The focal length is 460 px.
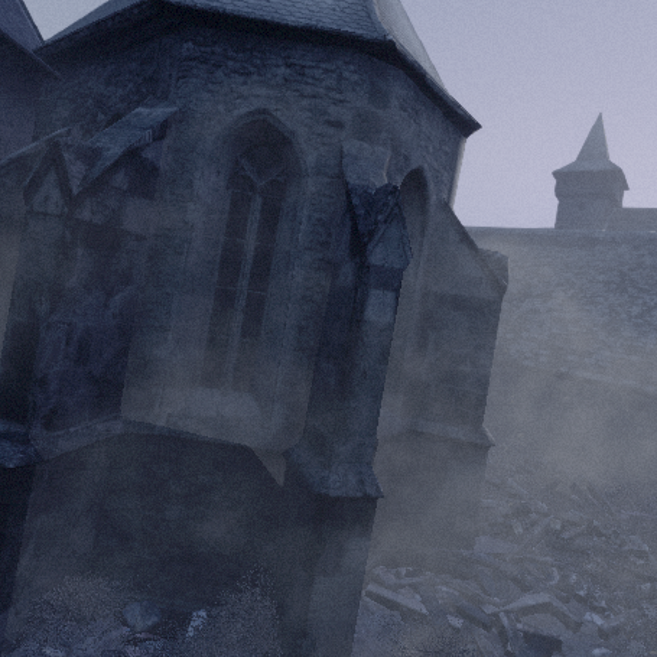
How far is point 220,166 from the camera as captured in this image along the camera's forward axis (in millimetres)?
5854

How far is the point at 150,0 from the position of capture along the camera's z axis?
5.32 metres

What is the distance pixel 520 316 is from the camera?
18017 millimetres

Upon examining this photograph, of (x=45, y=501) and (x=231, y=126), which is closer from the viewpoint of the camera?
(x=45, y=501)

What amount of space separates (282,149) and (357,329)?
2.75 metres

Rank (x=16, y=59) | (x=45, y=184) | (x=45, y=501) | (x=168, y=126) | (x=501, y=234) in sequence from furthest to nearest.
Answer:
(x=501, y=234) → (x=16, y=59) → (x=168, y=126) → (x=45, y=501) → (x=45, y=184)

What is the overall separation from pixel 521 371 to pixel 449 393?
9.87 m

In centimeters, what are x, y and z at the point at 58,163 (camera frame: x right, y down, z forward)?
(-262, -162, 446)

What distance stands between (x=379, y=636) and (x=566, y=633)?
2.84 meters

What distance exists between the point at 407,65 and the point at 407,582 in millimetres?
7440

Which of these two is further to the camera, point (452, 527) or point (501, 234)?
point (501, 234)

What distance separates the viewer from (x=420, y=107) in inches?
253

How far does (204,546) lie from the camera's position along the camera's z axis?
5.80 metres

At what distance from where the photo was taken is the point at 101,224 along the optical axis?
4.92m

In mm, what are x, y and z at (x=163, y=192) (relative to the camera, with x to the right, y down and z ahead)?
(-2038, -1711, 5680)

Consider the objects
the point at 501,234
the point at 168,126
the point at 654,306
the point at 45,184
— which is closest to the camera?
the point at 45,184

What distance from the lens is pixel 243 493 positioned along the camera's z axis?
5822mm

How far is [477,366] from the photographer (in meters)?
7.71

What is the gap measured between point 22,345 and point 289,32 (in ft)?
15.3

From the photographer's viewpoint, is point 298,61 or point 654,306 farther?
point 654,306

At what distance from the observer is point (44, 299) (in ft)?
15.1

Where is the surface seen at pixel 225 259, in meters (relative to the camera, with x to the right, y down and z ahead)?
(-1.37, -0.96, 6.19)

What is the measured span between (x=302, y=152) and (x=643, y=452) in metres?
14.3
